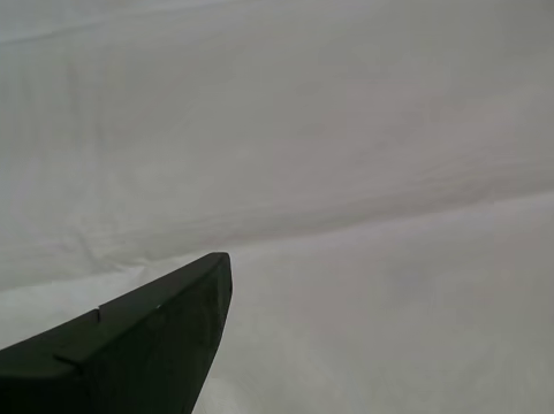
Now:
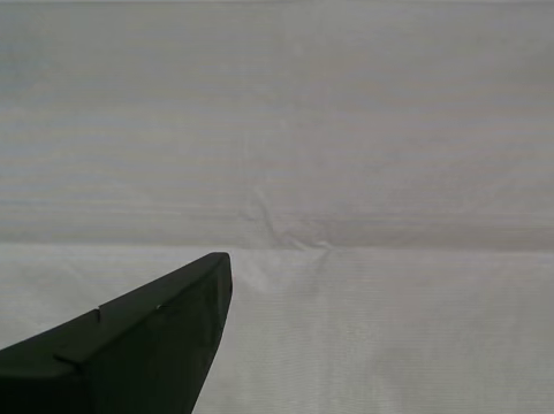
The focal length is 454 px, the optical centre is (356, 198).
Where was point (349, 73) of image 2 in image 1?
[147, 89]
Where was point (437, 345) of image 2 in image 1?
[264, 338]
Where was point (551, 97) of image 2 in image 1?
[344, 77]
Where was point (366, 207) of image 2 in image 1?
[179, 217]
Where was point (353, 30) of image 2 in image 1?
[145, 47]
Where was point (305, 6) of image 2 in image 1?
[96, 31]
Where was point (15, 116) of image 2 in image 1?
out of view
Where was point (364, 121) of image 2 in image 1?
[167, 134]
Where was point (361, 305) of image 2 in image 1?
hidden
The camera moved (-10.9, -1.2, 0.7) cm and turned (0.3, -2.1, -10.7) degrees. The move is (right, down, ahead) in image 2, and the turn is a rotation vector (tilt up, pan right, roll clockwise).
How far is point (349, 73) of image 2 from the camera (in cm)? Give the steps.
Same point in image 1: (147, 89)
Lens distortion: small
Without the rotation = (147, 89) rotated by (-0.3, 2.1, 10.7) degrees = (190, 58)
Disparity in x = 190 − 349 = -159 px
Pixels from centre = 190 − 356 = -166 px
Depth = (focal length × move right − pixels from centre × move ahead) ÷ disparity = (454 × (-10.9) − (-166) × 0.7) ÷ (-159) = (-4948.6 − (-116.2)) ÷ (-159) = -4832.4 ÷ (-159) = 30.4 cm
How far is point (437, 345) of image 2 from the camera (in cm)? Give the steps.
Same point in image 1: (264, 338)
Lens distortion: small
Without the rotation = (264, 338) rotated by (-0.3, 2.1, 10.7) degrees = (257, 322)
Disparity in x = 257 − 437 = -180 px
Pixels from centre = 257 − 356 = -99 px
Depth = (focal length × move right − pixels from centre × move ahead) ÷ disparity = (454 × (-10.9) − (-99) × 0.7) ÷ (-180) = (-4948.6 − (-69.3)) ÷ (-180) = -4879.3 ÷ (-180) = 27.1 cm
